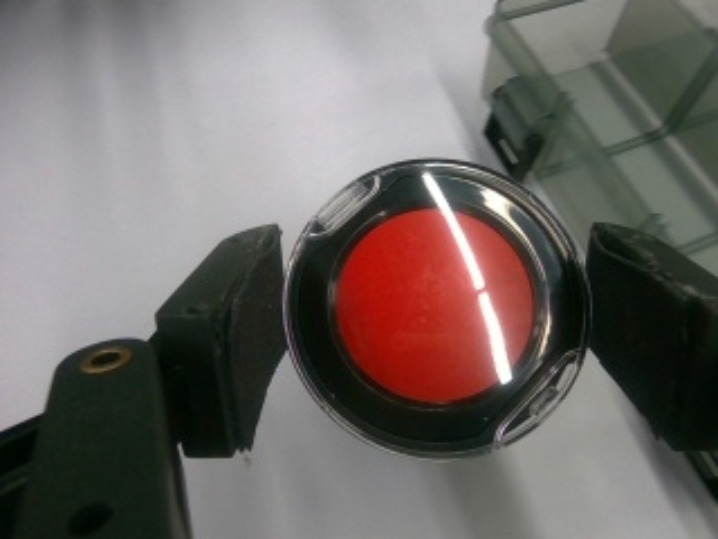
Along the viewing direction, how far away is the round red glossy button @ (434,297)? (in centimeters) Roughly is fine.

The depth is 9 cm.

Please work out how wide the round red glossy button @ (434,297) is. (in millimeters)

35 mm

